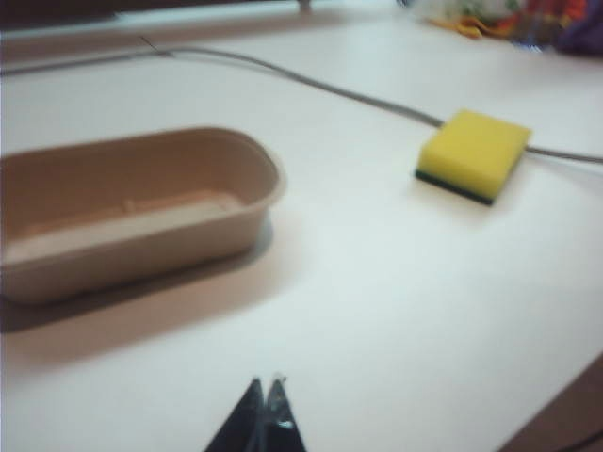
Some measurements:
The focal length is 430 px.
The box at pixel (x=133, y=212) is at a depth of 297mm.
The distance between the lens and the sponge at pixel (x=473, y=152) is 350mm.
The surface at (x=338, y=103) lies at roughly 469mm from the camera.
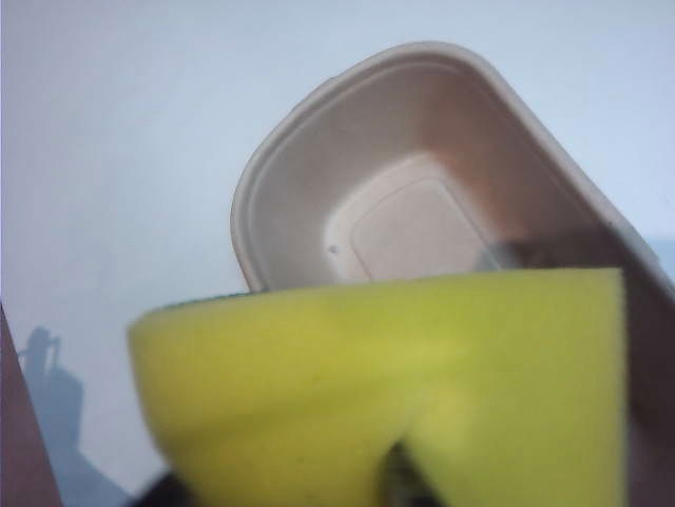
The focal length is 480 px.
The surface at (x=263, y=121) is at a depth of 261mm.
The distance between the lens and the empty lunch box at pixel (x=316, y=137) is 196mm.
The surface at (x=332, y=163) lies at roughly 206mm from the camera.
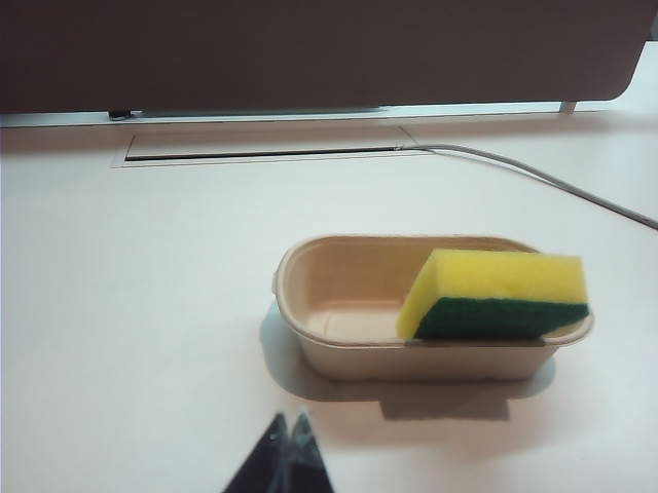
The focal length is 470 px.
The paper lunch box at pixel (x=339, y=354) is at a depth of 245mm.
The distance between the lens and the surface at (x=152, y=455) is 234mm.
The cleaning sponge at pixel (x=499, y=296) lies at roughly 207mm from the camera.
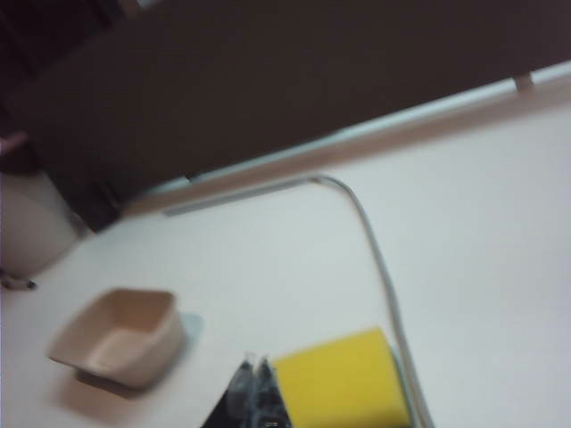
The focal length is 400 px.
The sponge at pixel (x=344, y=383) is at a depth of 287mm.
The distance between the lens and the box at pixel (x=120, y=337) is 540mm.
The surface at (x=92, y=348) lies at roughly 518mm from the camera.
